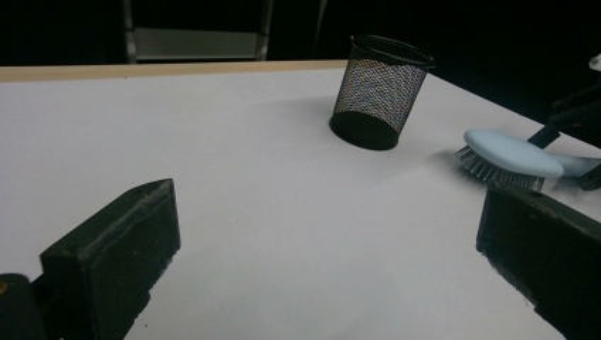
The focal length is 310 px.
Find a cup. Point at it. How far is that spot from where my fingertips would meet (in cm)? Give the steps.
Where the fingertips would meet: pixel (326, 190), depth ≈ 11.4 cm
Cup: pixel (389, 65), depth ≈ 28.3 cm
Forward = object depth − fingertip depth = 28.3 − 11.4 = 16.9 cm
Right of the fingertips ≈ 7.2 cm
Down from the fingertips ≈ -10.4 cm
Total distance = √(forward² + right² + down²) = √(16.9² + 7.2² + (-10.4)²) = 21.1 cm
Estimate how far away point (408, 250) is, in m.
0.226
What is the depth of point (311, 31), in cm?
200.6
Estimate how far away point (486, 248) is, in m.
0.087
